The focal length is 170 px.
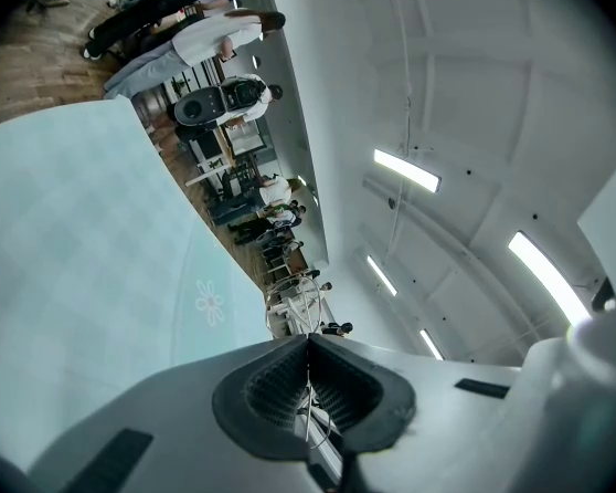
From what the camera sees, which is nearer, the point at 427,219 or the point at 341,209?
the point at 427,219

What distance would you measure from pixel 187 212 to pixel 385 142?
3.72 m

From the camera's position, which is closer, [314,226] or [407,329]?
[407,329]

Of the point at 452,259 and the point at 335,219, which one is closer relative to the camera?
the point at 452,259

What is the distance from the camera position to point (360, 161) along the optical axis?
347.6 cm

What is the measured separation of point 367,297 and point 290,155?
5428mm

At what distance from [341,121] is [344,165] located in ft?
3.05

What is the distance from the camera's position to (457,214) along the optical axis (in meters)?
2.12

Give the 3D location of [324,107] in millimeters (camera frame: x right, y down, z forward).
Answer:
(304, -2545, 2576)

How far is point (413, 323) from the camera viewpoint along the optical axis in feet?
11.47

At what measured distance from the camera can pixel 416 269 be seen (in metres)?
3.38

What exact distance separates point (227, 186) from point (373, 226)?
3566 mm

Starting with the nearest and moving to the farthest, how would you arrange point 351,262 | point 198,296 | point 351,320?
point 198,296
point 351,320
point 351,262

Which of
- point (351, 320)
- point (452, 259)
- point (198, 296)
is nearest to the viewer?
point (198, 296)

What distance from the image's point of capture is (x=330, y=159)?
3295mm

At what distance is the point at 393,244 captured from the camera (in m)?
3.81

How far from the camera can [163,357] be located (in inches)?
7.93

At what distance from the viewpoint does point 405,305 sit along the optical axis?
367.4cm

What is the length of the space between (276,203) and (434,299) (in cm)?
373.4

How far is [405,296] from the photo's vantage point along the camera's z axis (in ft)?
11.41

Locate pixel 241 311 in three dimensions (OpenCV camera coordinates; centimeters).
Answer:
(-27.9, 26.9, 63.7)

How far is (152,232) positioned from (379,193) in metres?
3.79

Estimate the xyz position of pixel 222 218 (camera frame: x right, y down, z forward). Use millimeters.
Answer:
(-1313, -445, 2383)
